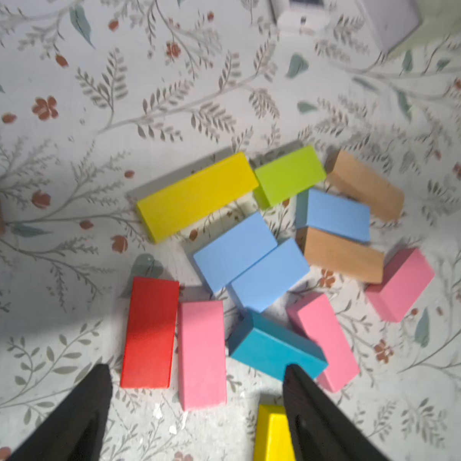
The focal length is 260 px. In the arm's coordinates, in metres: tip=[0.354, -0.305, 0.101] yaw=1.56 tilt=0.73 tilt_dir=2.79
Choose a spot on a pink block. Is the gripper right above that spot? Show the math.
Pink block: at (202, 352)
Where the gripper would land: (164, 341)
Offset right in the picture ≈ 0.025 m
Offset up in the picture ≈ -0.009 m
Picture right, in the arm's axes = (cos(yaw), sin(yaw)) = (cos(1.56), sin(1.56)) = (0.011, 1.000)
Picture up, in the arm's axes = (-sin(yaw), cos(yaw)) = (-1.000, 0.011)
Move = offset right * picture right + offset up * picture up = 0.025 * (0.011, 1.000) + (-0.009) * (-1.000, 0.011) = (0.009, 0.025) m
Target = tip + move = (0.354, -0.305) + (0.009, 0.025) = (0.363, -0.280) m
Distance to move = sqrt(0.009^2 + 0.025^2) = 0.027 m
Lined up (within 0.02 m)? 0.027 >= 0.02, so no
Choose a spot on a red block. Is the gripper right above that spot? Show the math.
Red block: at (150, 331)
Where the gripper would land: (164, 341)
Offset right in the picture ≈ -0.008 m
Offset up in the picture ≈ 0.005 m
Picture right, in the arm's axes = (cos(yaw), sin(yaw)) = (cos(1.56), sin(1.56)) = (0.011, 1.000)
Picture up, in the arm's axes = (-sin(yaw), cos(yaw)) = (-1.000, 0.011)
Move = offset right * picture right + offset up * picture up = -0.008 * (0.011, 1.000) + 0.005 * (-1.000, 0.011) = (-0.005, -0.008) m
Target = tip + move = (0.354, -0.305) + (-0.005, -0.008) = (0.349, -0.313) m
Distance to move = sqrt((-0.005)^2 + (-0.008)^2) = 0.009 m
Lined up (within 0.02 m)? 0.009 < 0.02, so yes
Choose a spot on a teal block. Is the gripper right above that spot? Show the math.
Teal block: at (274, 346)
Where the gripper would land: (164, 341)
Offset right in the picture ≈ 0.070 m
Offset up in the picture ≈ -0.005 m
Picture right, in the arm's axes = (cos(yaw), sin(yaw)) = (cos(1.56), sin(1.56)) = (0.011, 1.000)
Picture up, in the arm's axes = (-sin(yaw), cos(yaw)) = (-1.000, 0.011)
Move = offset right * picture right + offset up * picture up = 0.070 * (0.011, 1.000) + (-0.005) * (-1.000, 0.011) = (0.006, 0.070) m
Target = tip + move = (0.354, -0.305) + (0.006, 0.070) = (0.360, -0.235) m
Distance to move = sqrt(0.006^2 + 0.070^2) = 0.070 m
Lined up (within 0.02 m)? 0.070 >= 0.02, so no
